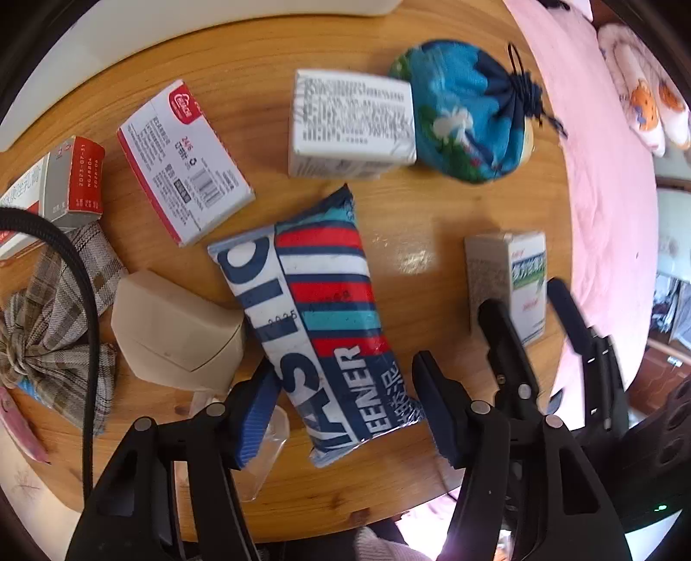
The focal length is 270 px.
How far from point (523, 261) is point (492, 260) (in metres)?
0.018

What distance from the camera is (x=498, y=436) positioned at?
0.059m

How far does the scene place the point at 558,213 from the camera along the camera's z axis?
0.168 metres

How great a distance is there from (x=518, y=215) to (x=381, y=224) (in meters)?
0.109

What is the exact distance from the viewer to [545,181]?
0.157m

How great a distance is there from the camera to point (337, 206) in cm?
9.9

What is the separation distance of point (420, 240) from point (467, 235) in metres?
0.034

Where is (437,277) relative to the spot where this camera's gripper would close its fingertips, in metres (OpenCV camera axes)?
(0.052, -0.040, 0.015)

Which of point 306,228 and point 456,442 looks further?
point 306,228

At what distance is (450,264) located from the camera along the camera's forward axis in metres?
0.146

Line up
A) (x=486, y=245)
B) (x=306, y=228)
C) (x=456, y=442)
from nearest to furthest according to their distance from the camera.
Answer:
(x=456, y=442) → (x=306, y=228) → (x=486, y=245)

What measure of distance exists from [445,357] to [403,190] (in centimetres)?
10.6

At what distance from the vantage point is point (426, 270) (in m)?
0.143

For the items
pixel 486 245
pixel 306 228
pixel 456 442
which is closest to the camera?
pixel 456 442

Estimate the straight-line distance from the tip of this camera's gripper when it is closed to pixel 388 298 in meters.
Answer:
0.037

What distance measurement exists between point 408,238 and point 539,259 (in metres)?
0.081

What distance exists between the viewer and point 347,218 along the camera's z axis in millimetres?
99

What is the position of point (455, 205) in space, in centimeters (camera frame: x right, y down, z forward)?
(6.3, -4.7, 13.9)

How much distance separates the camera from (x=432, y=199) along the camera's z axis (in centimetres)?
13.4

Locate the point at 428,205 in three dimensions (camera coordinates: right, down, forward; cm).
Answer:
(4.4, -4.4, 13.5)

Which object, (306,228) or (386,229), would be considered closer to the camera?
(306,228)

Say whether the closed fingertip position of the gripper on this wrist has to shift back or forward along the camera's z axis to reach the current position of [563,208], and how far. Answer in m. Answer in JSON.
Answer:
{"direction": "forward", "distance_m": 0.039}

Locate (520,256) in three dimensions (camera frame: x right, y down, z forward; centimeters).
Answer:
(9.4, -1.6, 12.0)

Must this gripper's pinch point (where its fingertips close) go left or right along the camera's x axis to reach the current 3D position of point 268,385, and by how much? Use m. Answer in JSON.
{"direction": "left", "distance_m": 0.032}

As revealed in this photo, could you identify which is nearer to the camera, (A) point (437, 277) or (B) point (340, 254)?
(B) point (340, 254)

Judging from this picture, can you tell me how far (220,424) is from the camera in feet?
0.221
